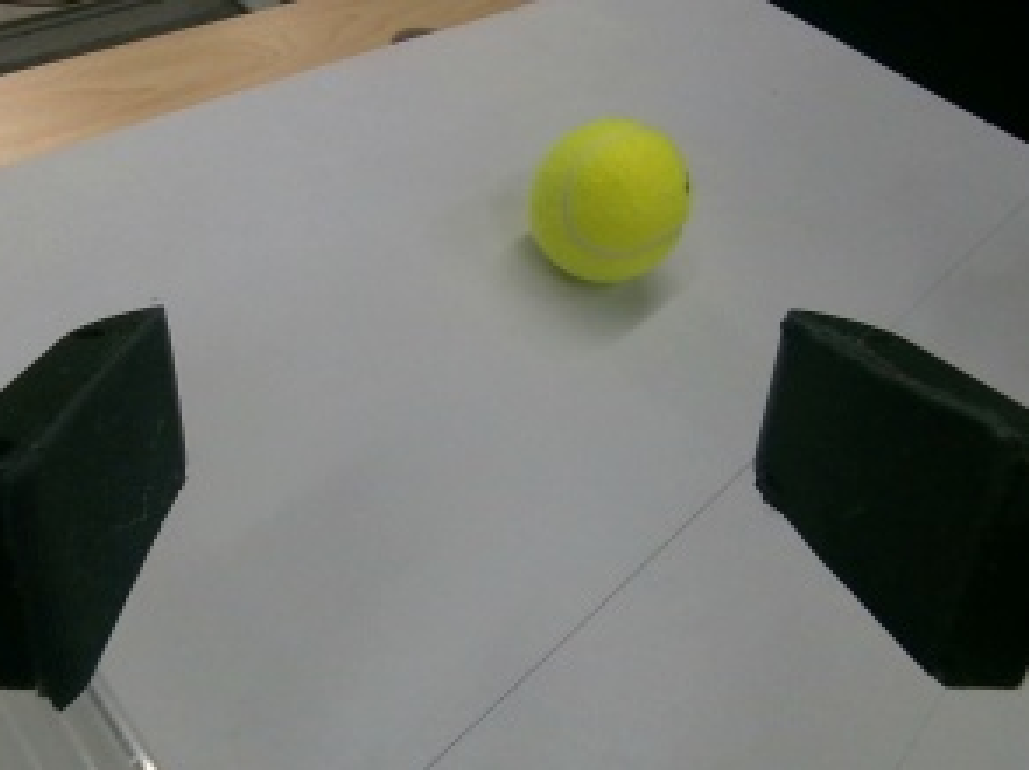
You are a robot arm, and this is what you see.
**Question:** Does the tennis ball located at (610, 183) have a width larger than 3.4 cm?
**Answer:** yes

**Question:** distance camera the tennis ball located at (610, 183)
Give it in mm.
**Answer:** 291 mm

